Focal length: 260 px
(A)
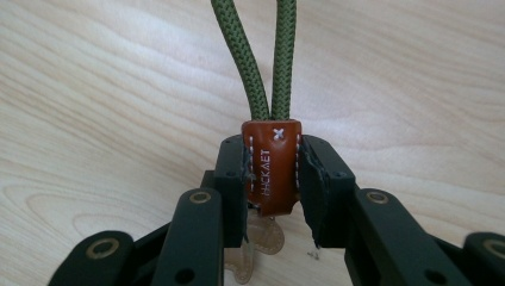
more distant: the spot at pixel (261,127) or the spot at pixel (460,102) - the spot at pixel (460,102)
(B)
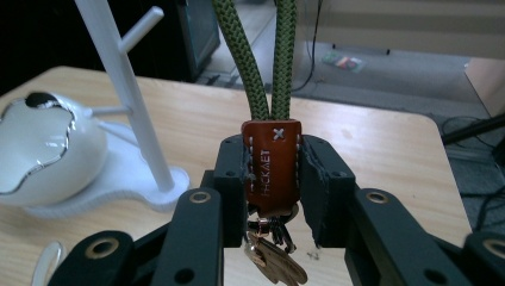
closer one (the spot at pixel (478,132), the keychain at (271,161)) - the keychain at (271,161)
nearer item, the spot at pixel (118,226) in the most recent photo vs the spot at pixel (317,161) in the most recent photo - the spot at pixel (317,161) in the most recent photo
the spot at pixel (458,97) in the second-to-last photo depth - 0.155 meters
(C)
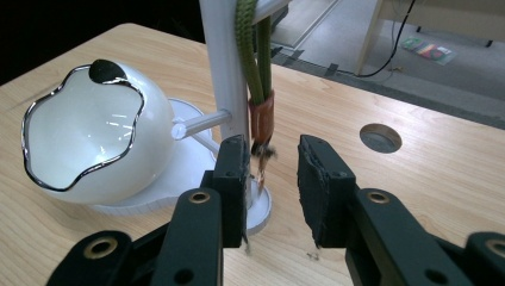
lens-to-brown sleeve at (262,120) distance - 0.133 meters
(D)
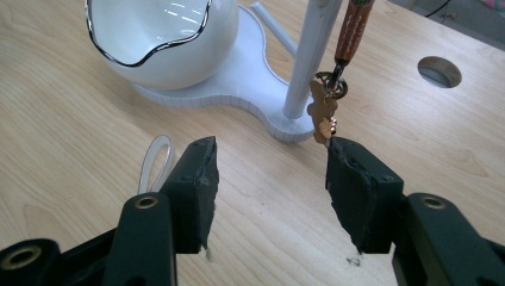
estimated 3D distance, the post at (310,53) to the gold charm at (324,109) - 0.043 meters
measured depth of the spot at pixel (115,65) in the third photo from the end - 0.206 meters
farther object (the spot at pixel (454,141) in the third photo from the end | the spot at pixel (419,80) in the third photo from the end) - the spot at pixel (419,80) in the third photo from the end
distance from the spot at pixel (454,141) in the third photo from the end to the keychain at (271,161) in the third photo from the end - 1.452 meters
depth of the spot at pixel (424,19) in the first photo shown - 0.157 meters
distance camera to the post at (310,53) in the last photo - 0.182 meters
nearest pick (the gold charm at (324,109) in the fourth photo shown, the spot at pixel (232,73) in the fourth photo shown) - the gold charm at (324,109) in the fourth photo shown
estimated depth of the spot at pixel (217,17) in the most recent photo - 0.199 meters
